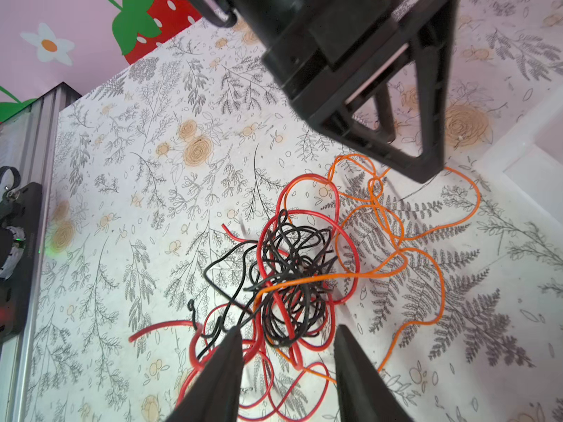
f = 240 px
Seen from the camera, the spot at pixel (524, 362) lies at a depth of 13.9 centimetres.
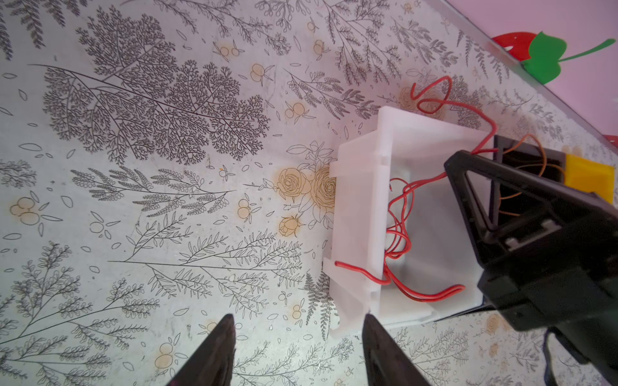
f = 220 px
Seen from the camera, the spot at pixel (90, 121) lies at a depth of 15.7 centimetres.
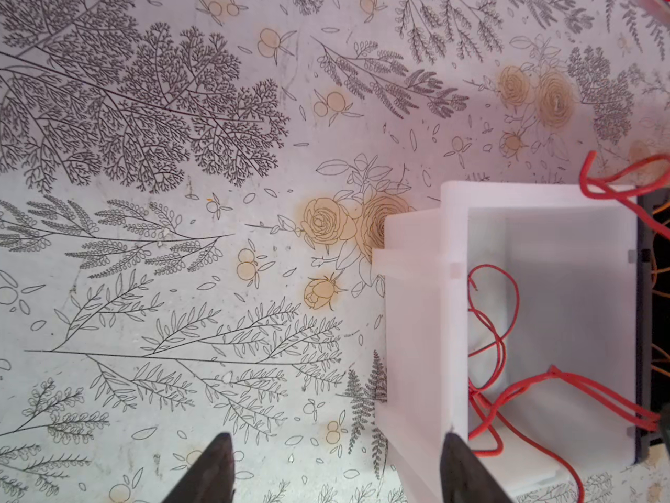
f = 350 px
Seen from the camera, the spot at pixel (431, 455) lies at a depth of 16.2 centimetres.
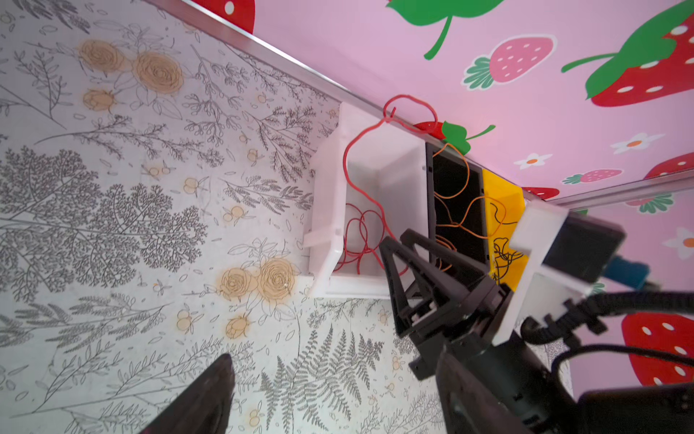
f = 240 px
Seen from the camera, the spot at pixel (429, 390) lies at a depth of 34.5 centimetres.
